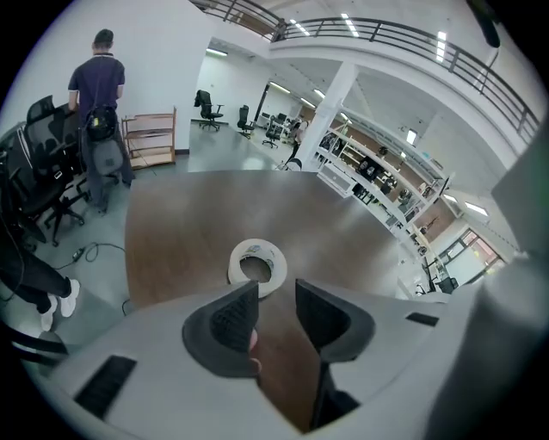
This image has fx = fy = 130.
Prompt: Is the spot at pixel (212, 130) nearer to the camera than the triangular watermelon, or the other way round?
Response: No triangular watermelon in view, so I can't say.

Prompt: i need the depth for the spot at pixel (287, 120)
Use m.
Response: Approximately 5.406 m.

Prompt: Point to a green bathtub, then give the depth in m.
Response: There isn't a green bathtub in this view.

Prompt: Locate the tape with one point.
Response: (256, 265)

